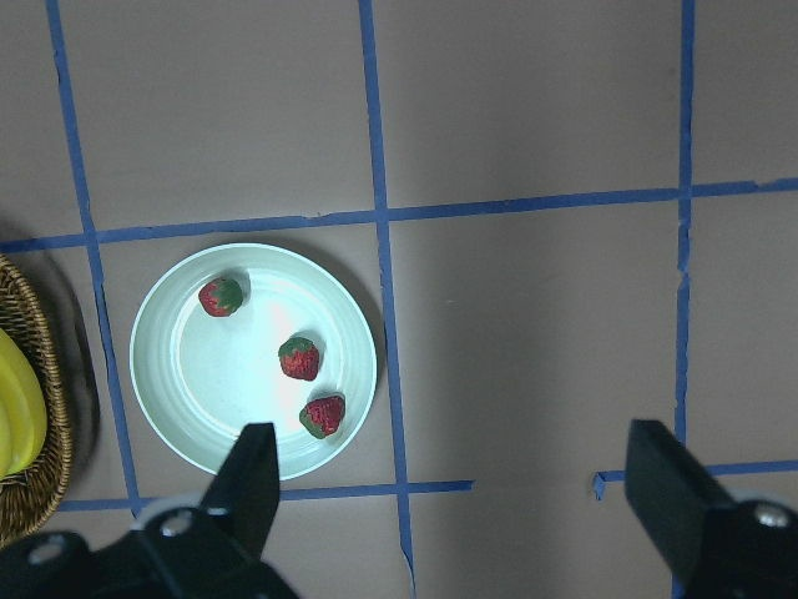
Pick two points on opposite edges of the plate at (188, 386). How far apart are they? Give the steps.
Actual size ~ 19.7 cm
Edge pixels: (130, 346), (377, 374)
Apparent size = sqrt((377 - 130)**2 + (374 - 346)**2) = 249 px
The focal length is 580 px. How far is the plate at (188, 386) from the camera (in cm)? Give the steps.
Depth = focal length * actual size / apparent size = 580 * 19.7 / 249 = 45.9 cm
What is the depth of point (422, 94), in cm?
44.1
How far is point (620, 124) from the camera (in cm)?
44.3
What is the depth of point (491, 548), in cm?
51.6
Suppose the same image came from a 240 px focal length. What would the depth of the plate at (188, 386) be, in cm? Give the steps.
Depth = focal length * actual size / apparent size = 240 * 19.7 / 249 = 19.0 cm
